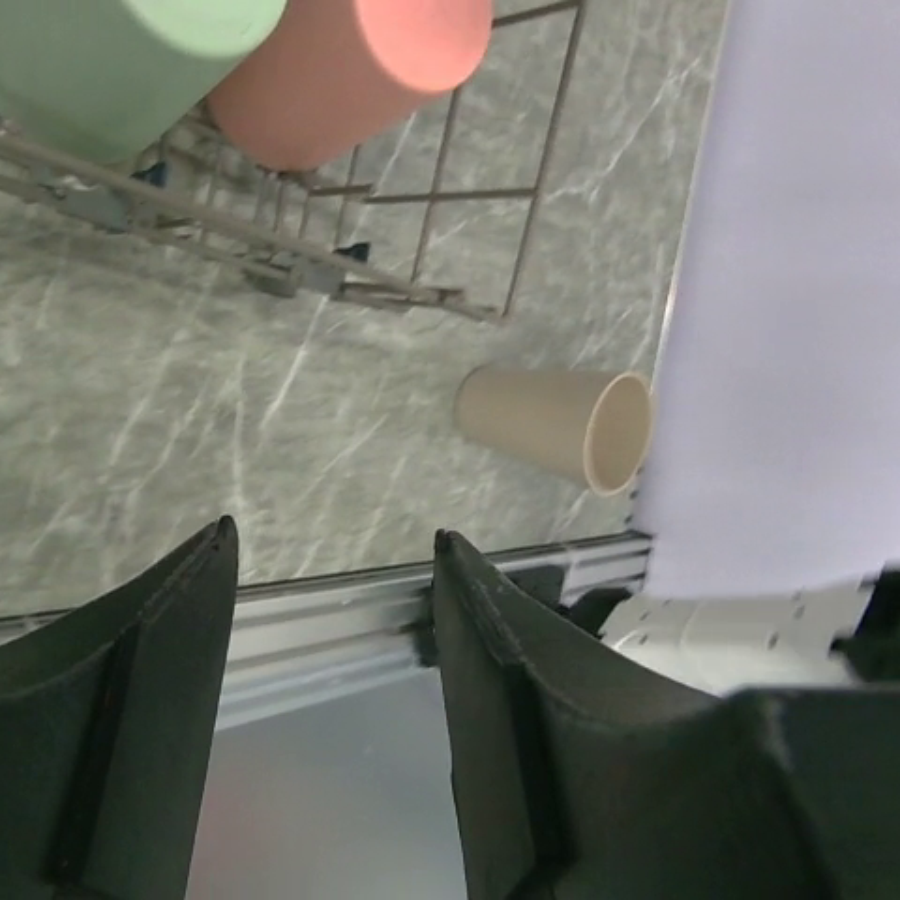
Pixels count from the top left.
In which lateral direction, left or right, does the pale green cup located at column 94, row 75 sit relative to the gripper? Left.
what sideways move puts the gripper in line with the beige cup located at column 574, row 422? In mm, please. Right: 142 mm.
What is the forward (approach-axis) distance from the jaw tips to the pale green cup located at column 94, row 75? In mm, please. 161 mm.
By how much should the gripper move forward to bring its tips level with the beige cup located at column 574, row 422? In mm, please. 247 mm.
